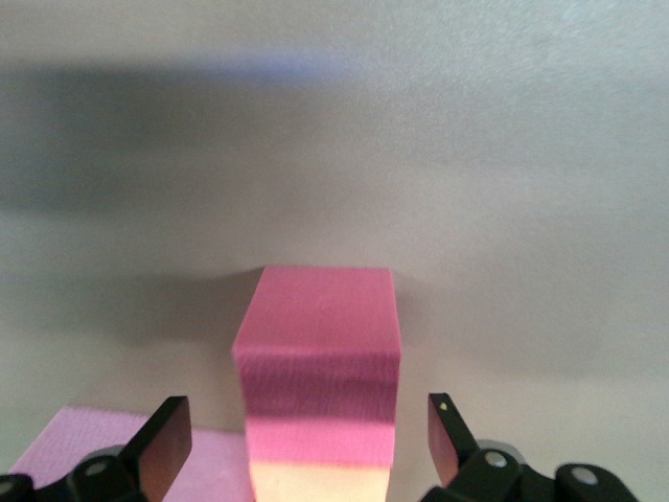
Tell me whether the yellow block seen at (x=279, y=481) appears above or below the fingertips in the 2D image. below
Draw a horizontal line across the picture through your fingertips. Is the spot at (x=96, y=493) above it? no
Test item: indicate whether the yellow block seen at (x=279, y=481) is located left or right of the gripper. left
